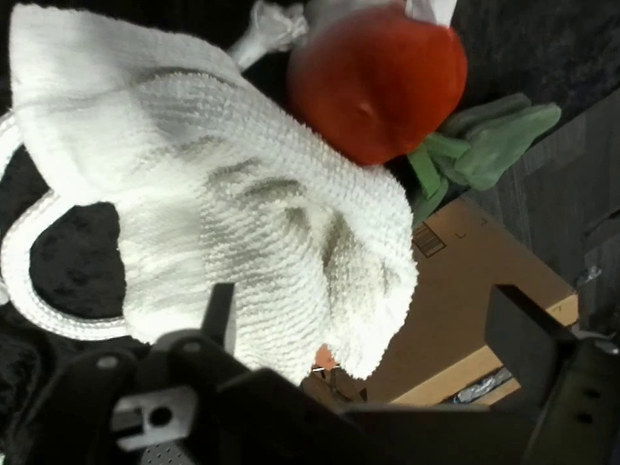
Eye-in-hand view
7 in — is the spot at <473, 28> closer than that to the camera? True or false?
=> false
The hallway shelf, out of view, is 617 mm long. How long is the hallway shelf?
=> The hallway shelf is 617 mm long.
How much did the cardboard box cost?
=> Can't tell from the photo.
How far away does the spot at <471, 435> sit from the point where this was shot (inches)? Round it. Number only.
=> 4
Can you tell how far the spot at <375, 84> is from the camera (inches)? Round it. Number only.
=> 7
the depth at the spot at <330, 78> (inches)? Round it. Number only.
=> 8
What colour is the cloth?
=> The cloth is white.
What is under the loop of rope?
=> A black, fabric-like surface.
